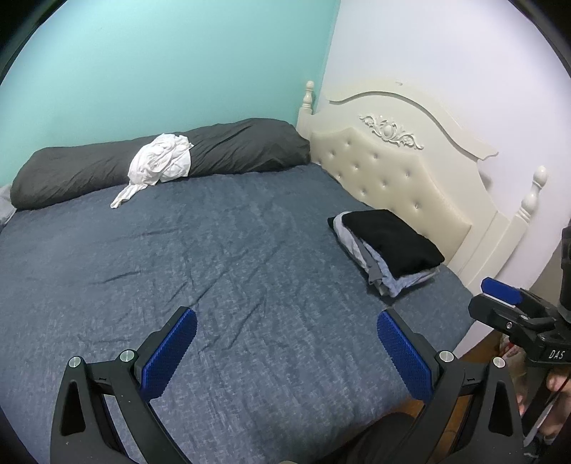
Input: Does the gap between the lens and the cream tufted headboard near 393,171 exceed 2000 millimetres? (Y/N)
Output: N
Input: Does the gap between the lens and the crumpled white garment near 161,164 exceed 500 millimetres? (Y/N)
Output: Y
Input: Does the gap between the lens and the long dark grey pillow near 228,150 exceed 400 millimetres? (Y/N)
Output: Y
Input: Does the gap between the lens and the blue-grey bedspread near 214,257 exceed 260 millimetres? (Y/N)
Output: Y
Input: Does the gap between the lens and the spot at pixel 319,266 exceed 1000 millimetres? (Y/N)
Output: N
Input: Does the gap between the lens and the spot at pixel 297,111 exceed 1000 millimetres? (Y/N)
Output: Y
